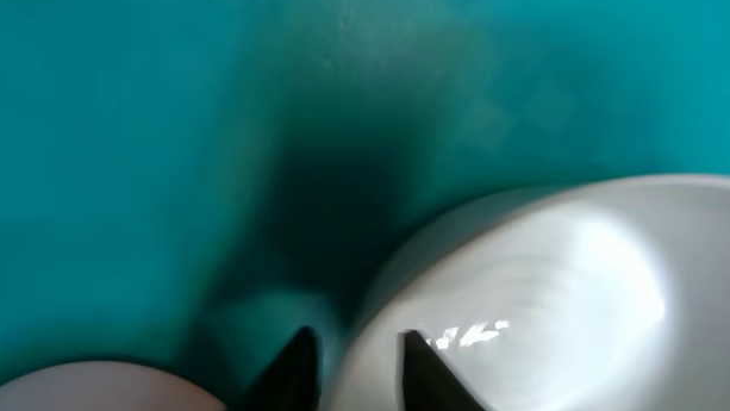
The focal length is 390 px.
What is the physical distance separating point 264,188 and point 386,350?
0.058m

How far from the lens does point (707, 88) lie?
0.342ft

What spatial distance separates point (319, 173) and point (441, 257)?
0.040 meters

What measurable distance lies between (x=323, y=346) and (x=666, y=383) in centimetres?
10.2

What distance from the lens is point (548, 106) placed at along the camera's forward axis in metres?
0.103

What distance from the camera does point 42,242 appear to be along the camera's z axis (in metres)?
0.107

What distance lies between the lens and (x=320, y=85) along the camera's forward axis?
0.100m

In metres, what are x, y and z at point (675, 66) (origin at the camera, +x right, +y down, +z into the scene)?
(0.082, -0.037, 0.102)

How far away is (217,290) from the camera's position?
0.365 ft

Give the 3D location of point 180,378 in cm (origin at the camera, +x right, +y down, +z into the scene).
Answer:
(-5.7, 5.3, 11.7)

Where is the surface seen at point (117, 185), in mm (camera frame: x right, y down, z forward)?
(-67, -5, 104)

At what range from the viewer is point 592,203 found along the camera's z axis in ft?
0.340

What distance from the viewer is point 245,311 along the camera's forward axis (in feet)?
0.371

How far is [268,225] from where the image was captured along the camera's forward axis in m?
0.107

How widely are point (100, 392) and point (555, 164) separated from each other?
0.458 ft

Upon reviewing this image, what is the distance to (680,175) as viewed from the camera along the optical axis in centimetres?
10.8

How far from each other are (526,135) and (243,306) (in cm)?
9.3
